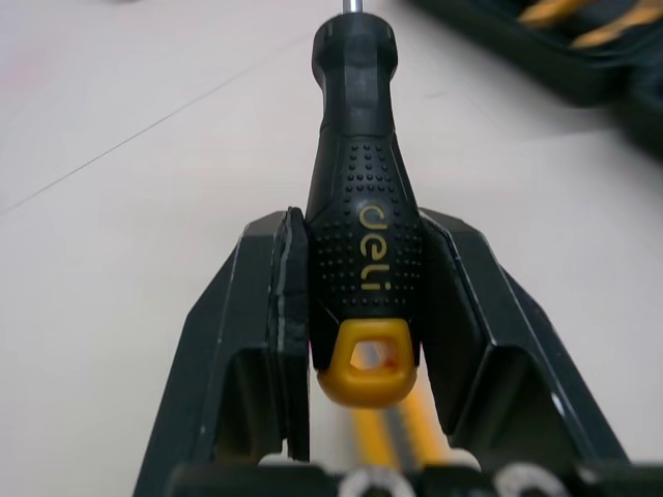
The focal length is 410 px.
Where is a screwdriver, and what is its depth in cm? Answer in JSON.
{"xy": [365, 228], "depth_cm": 7.6}
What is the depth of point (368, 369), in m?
0.07
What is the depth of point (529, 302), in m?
0.06
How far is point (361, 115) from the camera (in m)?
0.09
